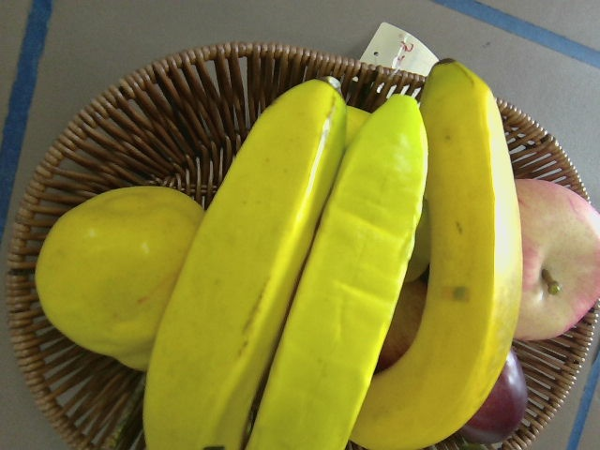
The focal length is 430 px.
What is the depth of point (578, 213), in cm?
20.1
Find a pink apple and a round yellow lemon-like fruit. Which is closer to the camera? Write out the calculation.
Pink apple: pixel (559, 222), depth ≈ 19.8 cm
Round yellow lemon-like fruit: pixel (111, 260), depth ≈ 15.6 cm
Depths: 15.6 < 19.8
Closer to the camera: round yellow lemon-like fruit
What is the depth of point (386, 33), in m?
0.25
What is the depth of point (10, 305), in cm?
18.6
